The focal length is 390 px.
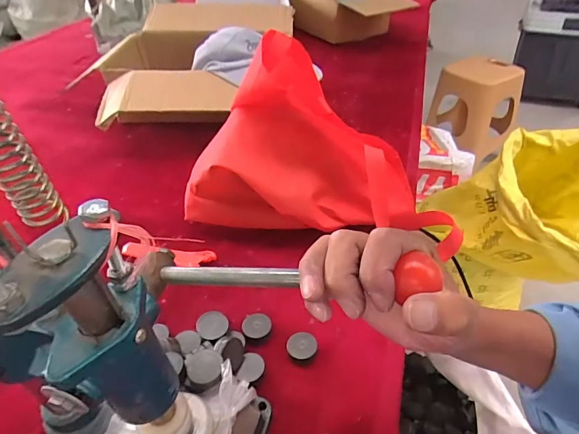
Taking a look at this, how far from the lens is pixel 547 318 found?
32.8cm

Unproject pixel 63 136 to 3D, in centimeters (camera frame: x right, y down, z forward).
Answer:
(-47.9, -17.3, 86.6)

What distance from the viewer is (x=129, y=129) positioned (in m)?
0.846

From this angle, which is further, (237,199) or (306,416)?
(237,199)

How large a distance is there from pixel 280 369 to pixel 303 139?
293 mm

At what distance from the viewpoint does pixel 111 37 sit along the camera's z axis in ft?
3.715

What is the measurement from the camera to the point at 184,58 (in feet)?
3.106

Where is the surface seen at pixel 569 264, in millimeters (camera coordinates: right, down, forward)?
(555, 94, 729)

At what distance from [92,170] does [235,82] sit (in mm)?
310

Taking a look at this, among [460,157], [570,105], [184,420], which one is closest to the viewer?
[184,420]

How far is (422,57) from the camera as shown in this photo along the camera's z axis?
3.802 ft

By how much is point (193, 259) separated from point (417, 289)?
0.369m

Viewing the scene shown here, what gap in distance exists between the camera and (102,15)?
3.738ft

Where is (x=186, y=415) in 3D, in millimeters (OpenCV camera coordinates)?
(-81, 156, 312)

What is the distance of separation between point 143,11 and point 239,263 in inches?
36.87

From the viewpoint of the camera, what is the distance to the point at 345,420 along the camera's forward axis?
37.2 cm

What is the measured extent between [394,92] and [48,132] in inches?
34.31

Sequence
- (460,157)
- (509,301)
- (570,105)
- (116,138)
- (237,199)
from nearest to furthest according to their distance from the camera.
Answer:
1. (237,199)
2. (116,138)
3. (509,301)
4. (460,157)
5. (570,105)

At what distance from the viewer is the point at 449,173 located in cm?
135.8

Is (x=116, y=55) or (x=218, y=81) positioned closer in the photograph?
(x=218, y=81)

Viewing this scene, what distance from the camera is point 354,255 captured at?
237mm

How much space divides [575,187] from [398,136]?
54.5cm
